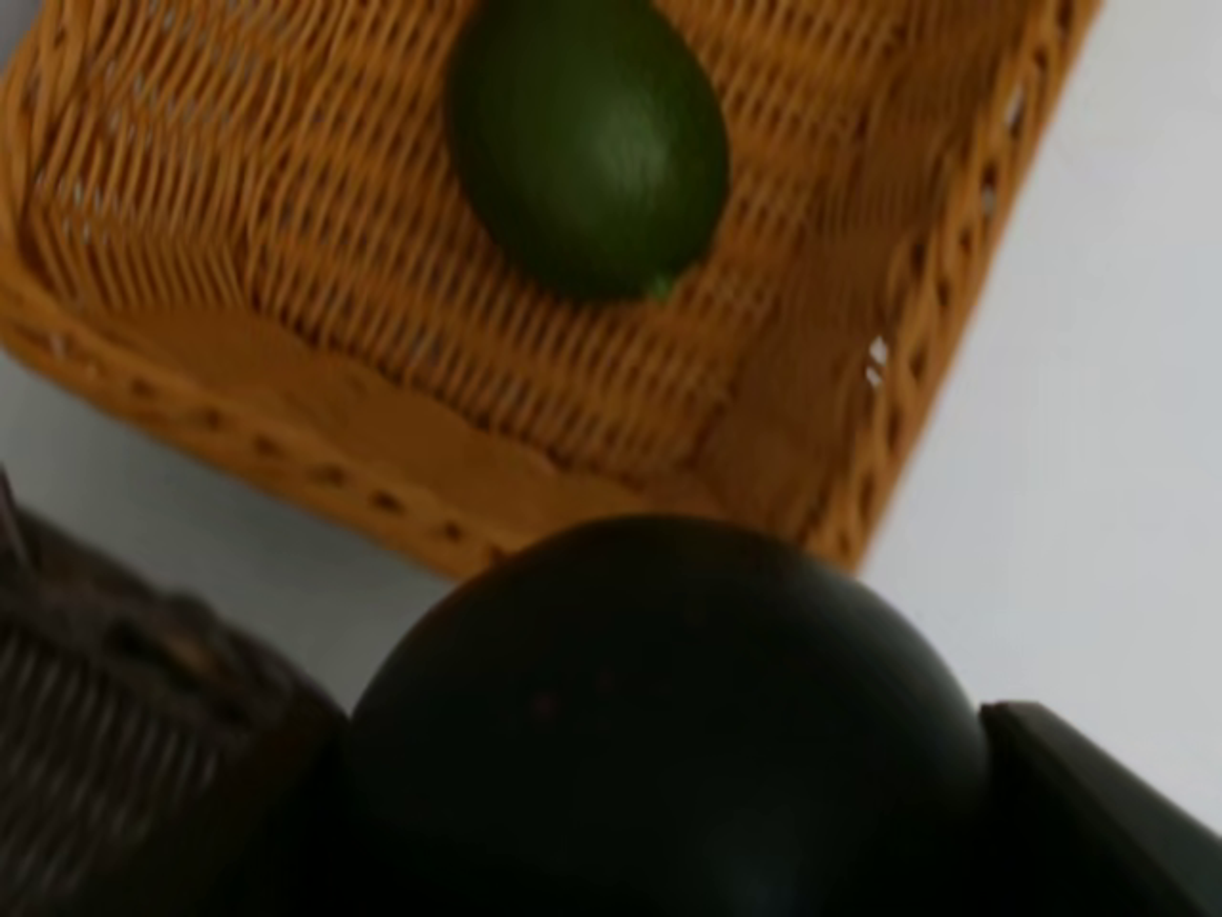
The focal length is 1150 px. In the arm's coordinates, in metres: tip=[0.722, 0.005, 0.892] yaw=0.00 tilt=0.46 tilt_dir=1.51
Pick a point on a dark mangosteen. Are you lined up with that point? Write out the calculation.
Dark mangosteen: at (659, 709)
Going straight down, the gripper lands at: (652, 747)
Gap right in the picture ≈ -0.002 m
Gap up in the picture ≈ 0.011 m
Picture right, in the arm's axes = (cos(yaw), sin(yaw)) = (cos(0.00), sin(0.00)) = (1.000, 0.000)
Picture up, in the arm's axes = (-sin(yaw), cos(yaw)) = (0.000, 1.000)
Move = gap right * picture right + gap up * picture up = -0.002 * (1.000, 0.000) + 0.011 * (0.000, 1.000) = (-0.002, 0.011) m
Goal = tip + move = (0.722, 0.005) + (-0.002, 0.011) = (0.720, 0.016) m
Length of the move = sqrt((-0.002)^2 + 0.011^2) = 0.011 m
Lined up (within 0.02 m)? 0.011 < 0.02, so yes
